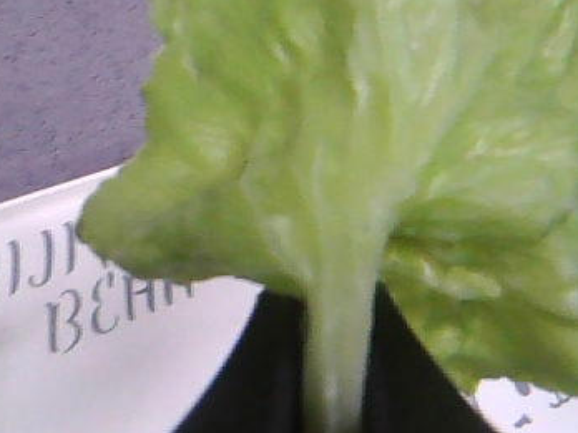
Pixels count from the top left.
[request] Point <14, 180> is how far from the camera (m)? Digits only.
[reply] 0.462
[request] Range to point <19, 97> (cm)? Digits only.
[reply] 48.5
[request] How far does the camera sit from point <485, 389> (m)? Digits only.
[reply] 0.459
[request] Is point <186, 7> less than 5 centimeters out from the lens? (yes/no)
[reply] no
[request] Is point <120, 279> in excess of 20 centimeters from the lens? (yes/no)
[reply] yes
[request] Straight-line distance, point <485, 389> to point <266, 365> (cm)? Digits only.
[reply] 39.0
